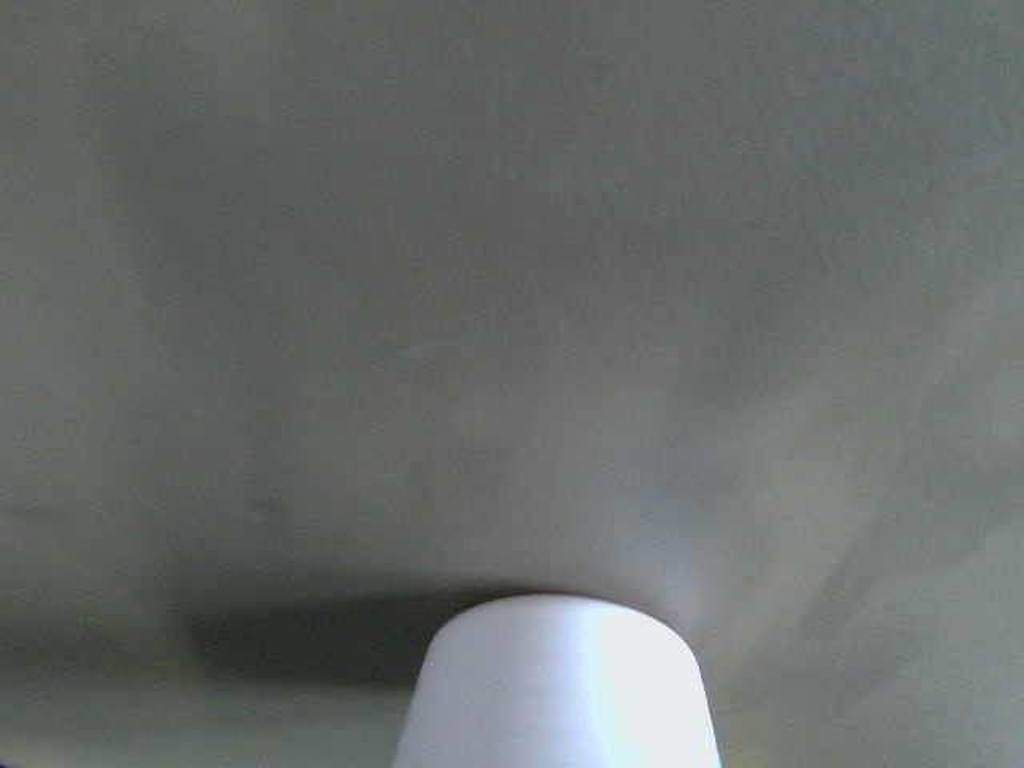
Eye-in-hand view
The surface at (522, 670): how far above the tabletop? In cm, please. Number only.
1.7
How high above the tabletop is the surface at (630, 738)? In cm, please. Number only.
2.7
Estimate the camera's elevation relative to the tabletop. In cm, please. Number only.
7.2
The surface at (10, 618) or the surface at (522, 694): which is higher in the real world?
surface at (522, 694)
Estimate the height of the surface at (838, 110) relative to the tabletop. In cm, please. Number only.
0.0
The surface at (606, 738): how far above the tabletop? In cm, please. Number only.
2.8
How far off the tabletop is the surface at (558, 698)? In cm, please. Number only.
2.2
